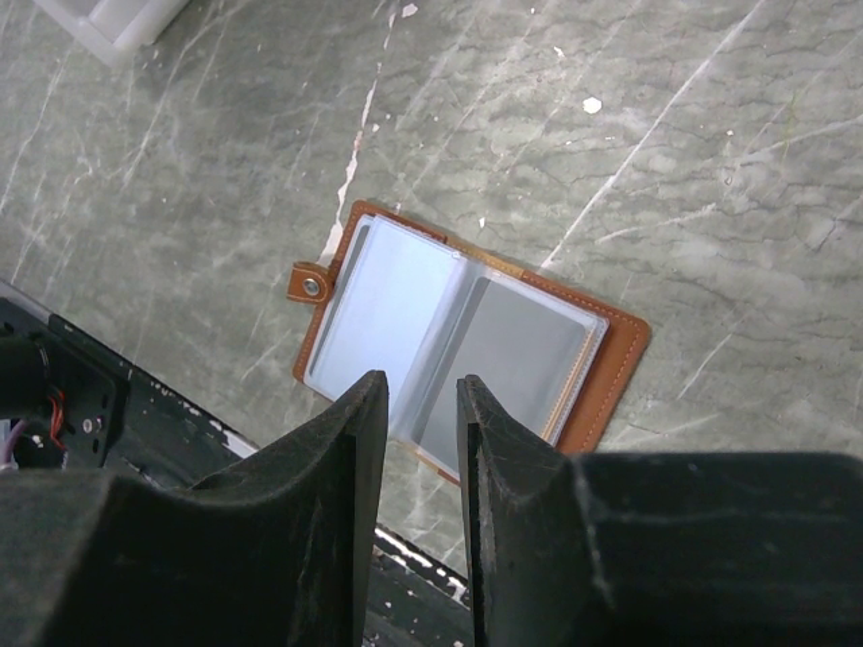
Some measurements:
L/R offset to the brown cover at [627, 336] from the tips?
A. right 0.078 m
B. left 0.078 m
A. right 0.078 m
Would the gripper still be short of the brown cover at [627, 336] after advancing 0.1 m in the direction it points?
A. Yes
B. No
B. No
